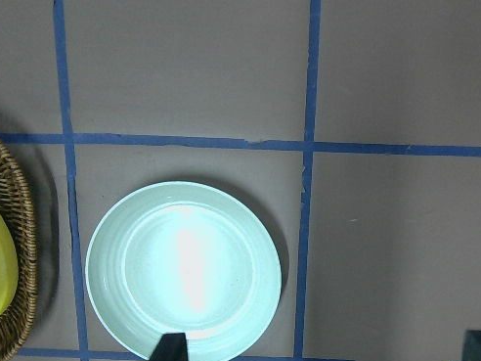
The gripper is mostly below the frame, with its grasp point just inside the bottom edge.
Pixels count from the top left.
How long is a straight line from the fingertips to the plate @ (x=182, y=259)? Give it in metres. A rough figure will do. about 0.34 metres
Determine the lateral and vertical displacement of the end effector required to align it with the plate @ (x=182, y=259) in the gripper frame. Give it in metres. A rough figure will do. 0.13 metres left; 0.05 metres down
